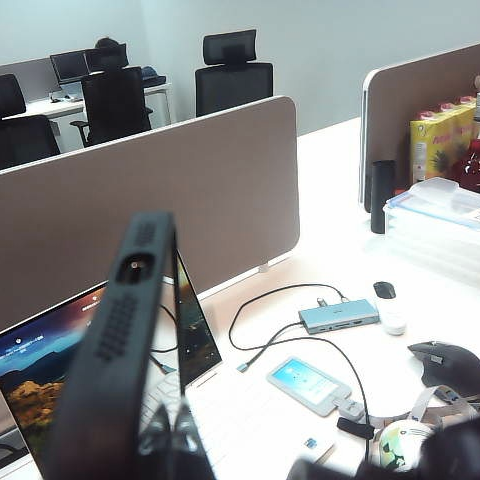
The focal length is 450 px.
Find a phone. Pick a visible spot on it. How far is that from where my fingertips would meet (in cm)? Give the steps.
Where the fingertips would meet: pixel (153, 422), depth ≈ 9.5 cm
Phone: pixel (301, 380), depth ≈ 66.3 cm
Forward = object depth − fingertip depth = 66.3 − 9.5 = 56.8 cm
Right of the fingertips ≈ 16.1 cm
Down from the fingertips ≈ 16.6 cm
Total distance = √(forward² + right² + down²) = √(56.8² + 16.1² + 16.6²) = 61.3 cm
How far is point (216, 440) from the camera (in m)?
0.586
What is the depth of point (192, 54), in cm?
417.1
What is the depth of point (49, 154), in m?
1.936
